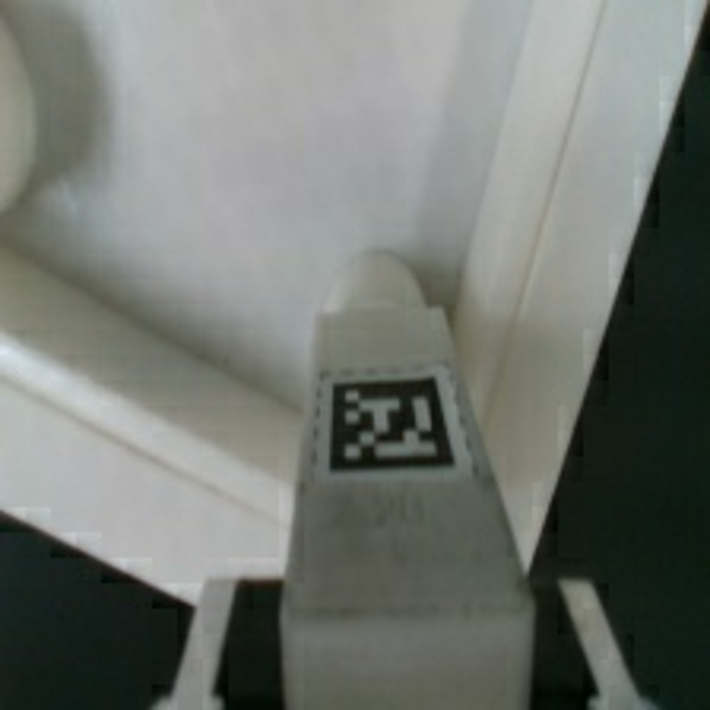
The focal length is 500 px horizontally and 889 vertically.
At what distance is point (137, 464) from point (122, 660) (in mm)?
67

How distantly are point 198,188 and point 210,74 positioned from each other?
0.018 meters

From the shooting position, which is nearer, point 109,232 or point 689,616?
point 109,232

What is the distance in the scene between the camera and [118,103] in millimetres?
138

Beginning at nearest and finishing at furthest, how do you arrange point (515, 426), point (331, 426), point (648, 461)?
point (331, 426), point (515, 426), point (648, 461)

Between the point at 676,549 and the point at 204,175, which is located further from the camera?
the point at 676,549

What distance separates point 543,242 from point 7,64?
0.139 m

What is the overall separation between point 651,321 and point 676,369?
0.043 feet

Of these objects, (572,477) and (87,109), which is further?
(572,477)

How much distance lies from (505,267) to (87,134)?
115 millimetres

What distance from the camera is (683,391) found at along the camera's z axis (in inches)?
6.20

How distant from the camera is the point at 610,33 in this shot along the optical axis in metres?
0.110

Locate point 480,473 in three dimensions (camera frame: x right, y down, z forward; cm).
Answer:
(1.8, 1.0, 7.3)

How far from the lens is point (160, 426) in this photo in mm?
127

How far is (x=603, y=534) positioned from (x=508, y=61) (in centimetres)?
9.3

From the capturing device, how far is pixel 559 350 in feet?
0.408

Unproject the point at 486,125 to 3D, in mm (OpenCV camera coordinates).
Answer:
(35, -35, 141)

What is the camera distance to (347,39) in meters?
0.136

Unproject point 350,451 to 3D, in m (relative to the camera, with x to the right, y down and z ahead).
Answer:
(-0.002, 0.009, 0.078)

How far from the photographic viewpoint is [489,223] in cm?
13.3

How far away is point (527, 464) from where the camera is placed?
13.0cm

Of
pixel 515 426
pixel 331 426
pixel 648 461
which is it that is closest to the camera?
pixel 331 426

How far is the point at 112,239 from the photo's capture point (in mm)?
145
